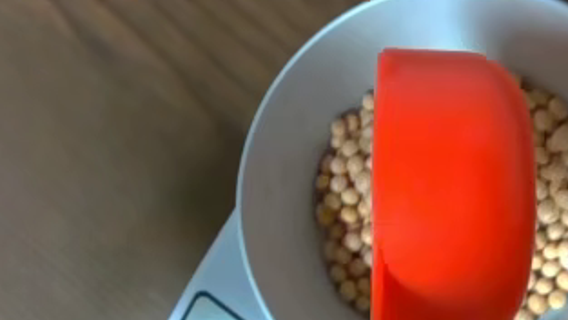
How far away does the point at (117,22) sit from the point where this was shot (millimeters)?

292 millimeters

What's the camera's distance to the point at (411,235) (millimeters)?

88 millimeters

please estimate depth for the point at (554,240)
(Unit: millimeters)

176 millimeters

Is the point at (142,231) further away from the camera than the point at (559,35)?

yes

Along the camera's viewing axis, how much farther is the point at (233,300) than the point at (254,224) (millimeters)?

61 millimeters

